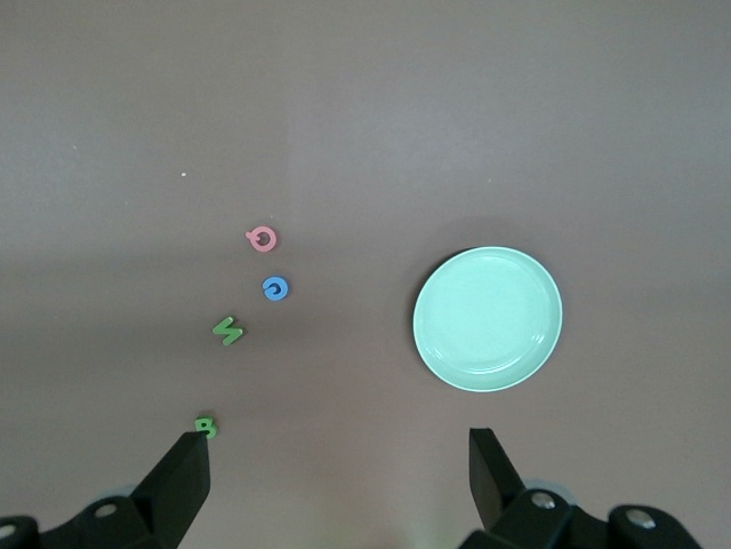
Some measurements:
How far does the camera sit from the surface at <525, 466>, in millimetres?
649 mm.
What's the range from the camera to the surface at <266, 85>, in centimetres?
53.3 cm.
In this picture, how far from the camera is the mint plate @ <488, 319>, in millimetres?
600 mm.
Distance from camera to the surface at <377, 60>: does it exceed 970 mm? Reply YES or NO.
NO.
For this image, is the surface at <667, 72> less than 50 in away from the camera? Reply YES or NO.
YES.
